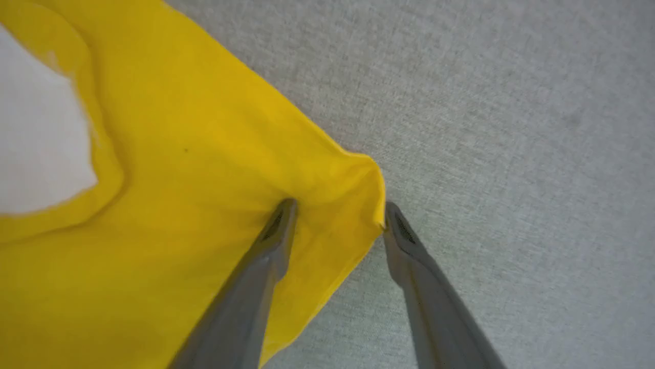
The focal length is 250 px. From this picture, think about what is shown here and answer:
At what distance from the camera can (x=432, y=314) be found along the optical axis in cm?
6.4

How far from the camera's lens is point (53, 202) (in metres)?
0.079

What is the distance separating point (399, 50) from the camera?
0.282 ft

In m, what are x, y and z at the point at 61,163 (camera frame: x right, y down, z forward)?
(-0.086, -0.006, 0.077)

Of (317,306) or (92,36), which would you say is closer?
(92,36)

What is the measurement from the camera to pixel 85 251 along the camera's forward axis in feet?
0.278

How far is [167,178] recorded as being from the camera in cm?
8.4

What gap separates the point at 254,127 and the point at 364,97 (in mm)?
39

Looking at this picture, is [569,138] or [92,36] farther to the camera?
[569,138]

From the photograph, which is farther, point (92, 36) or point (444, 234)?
point (444, 234)

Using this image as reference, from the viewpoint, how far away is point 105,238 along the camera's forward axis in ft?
0.279

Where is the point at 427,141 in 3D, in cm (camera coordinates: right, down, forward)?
(3.7, -1.5, 9.3)

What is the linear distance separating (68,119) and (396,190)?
111 mm

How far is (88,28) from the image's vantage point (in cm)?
6.9

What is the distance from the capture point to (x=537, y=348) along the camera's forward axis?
12.8 centimetres

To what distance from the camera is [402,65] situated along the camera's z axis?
8.7cm

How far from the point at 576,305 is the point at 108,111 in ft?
0.730

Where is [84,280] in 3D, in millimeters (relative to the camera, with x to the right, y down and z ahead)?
(-89, 35, 87)

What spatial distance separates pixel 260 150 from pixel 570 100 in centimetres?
12.6

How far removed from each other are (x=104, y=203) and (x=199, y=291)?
4.5 centimetres

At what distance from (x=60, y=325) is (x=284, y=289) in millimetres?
87
